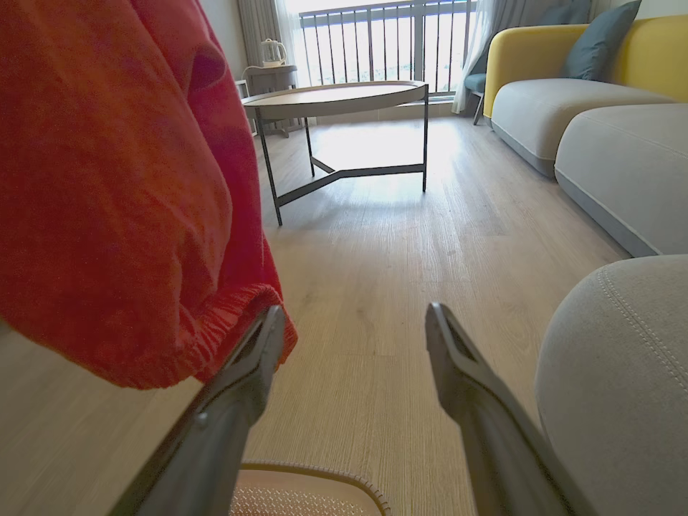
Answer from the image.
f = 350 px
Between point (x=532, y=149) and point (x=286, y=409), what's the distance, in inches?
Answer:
around 63.9 in
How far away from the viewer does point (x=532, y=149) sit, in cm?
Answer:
around 167.1 cm
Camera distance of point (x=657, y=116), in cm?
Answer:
around 102.9 cm
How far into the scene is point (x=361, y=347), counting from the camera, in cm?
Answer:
around 83.2 cm
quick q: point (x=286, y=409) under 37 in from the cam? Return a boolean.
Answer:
true
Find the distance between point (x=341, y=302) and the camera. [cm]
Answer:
around 99.3 cm
